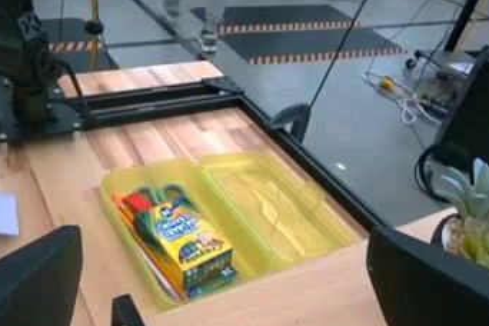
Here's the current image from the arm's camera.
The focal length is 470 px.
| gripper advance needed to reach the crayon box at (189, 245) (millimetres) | 361 |
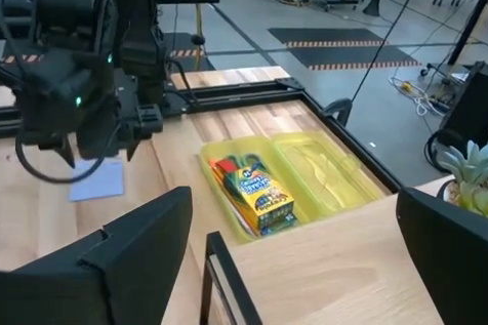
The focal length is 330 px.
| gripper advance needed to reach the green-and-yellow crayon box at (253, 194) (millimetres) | 364 |
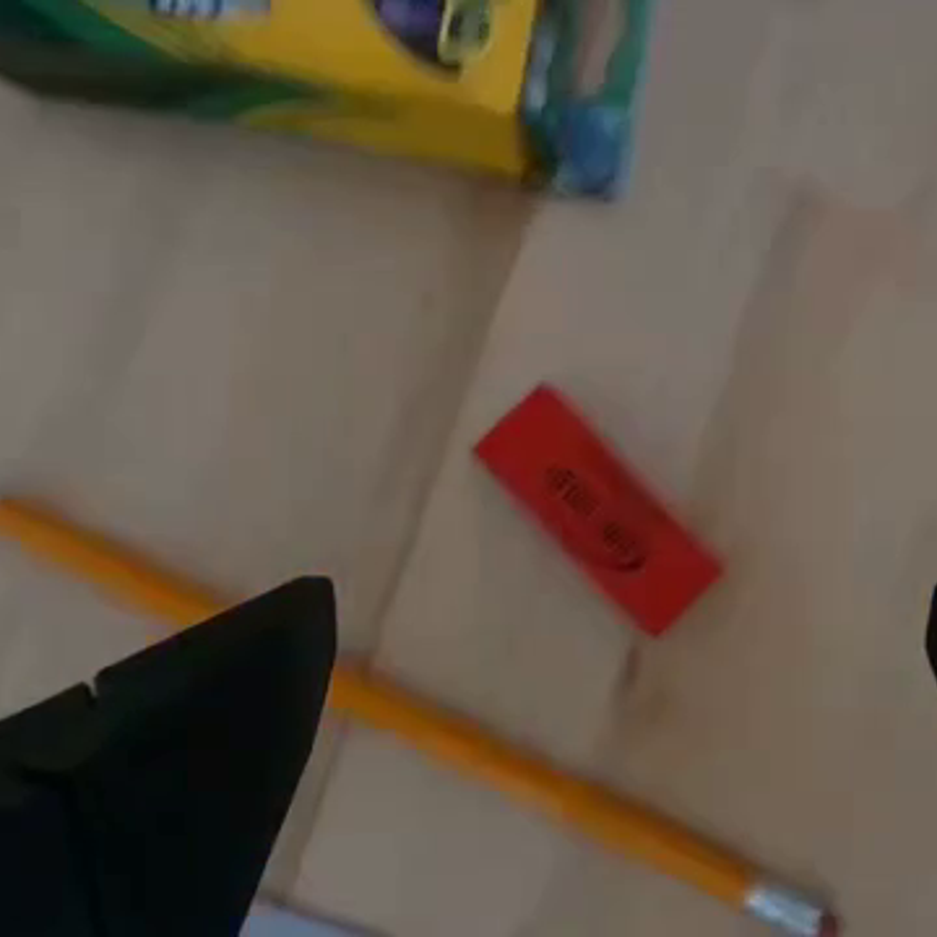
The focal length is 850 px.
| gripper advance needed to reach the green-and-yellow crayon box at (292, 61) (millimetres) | 55 |
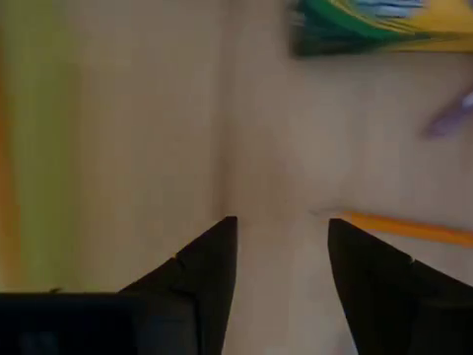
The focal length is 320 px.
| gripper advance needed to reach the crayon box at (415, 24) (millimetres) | 57 |
